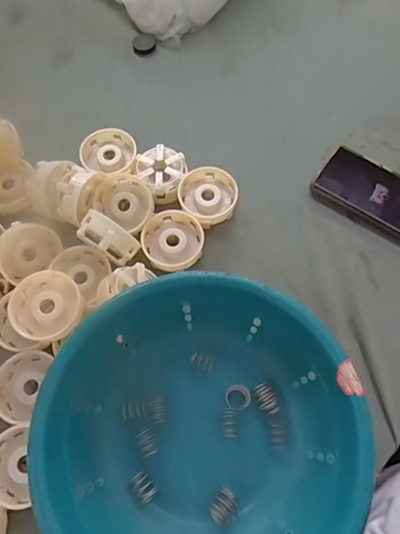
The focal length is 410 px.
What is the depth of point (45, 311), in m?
0.39
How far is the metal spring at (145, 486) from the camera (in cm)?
37.8
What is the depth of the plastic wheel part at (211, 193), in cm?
50.0
